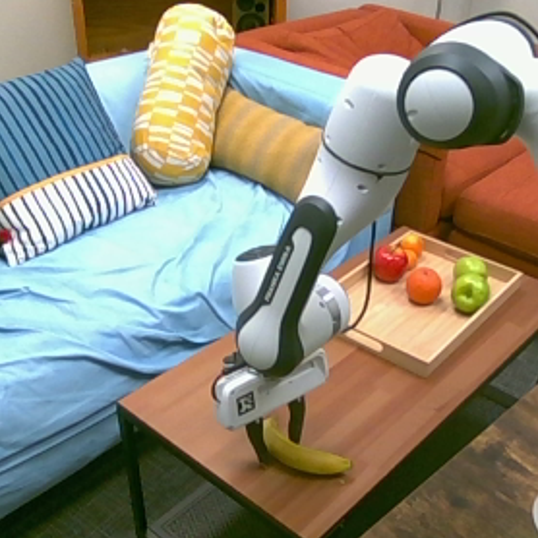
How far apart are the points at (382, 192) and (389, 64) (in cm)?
14.5
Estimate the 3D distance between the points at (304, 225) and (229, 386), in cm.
30.9
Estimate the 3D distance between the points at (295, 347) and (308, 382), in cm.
24.7
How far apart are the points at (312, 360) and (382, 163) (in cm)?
41.0
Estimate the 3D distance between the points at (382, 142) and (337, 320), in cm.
27.4
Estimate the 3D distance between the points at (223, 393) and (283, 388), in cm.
10.6
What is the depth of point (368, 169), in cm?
88.4
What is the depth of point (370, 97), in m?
0.85
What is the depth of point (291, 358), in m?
0.98
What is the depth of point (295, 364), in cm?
98.7
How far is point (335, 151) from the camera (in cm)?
89.3
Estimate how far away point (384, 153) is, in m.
0.87
